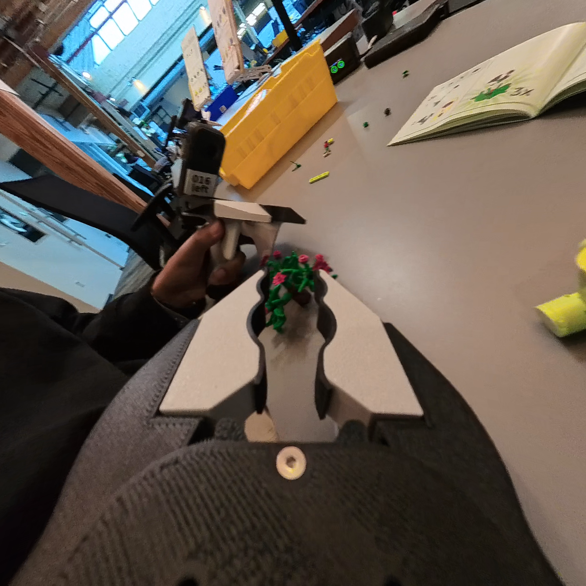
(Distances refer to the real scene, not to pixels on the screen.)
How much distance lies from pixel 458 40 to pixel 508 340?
462mm

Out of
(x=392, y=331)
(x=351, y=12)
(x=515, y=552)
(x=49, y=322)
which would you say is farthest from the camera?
(x=351, y=12)

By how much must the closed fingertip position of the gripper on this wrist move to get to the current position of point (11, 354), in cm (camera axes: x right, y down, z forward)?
(-24.8, 6.8, 6.4)

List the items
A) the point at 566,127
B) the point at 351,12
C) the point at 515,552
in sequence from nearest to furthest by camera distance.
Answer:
the point at 515,552, the point at 566,127, the point at 351,12

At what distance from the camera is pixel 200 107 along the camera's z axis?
2153mm

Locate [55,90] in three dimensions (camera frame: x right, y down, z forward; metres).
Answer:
(-4.571, -3.895, 4.736)

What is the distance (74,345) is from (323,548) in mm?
328

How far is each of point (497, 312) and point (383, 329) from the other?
0.09 metres

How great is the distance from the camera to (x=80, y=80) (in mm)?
4714

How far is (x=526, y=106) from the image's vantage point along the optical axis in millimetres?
195

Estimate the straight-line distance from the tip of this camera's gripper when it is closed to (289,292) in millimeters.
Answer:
52

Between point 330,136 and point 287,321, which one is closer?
point 287,321

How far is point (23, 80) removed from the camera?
13.133ft

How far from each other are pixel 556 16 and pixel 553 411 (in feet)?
1.29

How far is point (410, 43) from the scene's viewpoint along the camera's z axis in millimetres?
444

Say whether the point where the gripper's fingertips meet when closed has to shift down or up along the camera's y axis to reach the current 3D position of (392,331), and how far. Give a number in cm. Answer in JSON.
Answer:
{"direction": "down", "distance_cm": 2.8}

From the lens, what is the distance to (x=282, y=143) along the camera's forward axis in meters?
0.51

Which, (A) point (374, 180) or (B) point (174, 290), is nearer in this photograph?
(A) point (374, 180)

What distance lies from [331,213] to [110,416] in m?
0.28

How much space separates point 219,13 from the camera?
1.07m

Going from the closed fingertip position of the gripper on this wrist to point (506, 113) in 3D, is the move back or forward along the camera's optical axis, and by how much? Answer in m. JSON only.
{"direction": "forward", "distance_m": 0.050}

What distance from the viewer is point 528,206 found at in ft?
0.52

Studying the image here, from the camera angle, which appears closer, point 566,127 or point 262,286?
point 262,286

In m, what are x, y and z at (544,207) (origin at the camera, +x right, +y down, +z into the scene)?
(0.156, -0.053, 0.153)

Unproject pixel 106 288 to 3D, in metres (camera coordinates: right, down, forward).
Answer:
(-3.072, -0.073, 4.047)

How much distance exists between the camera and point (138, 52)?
4834 mm

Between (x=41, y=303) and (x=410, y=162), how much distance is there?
1.559ft
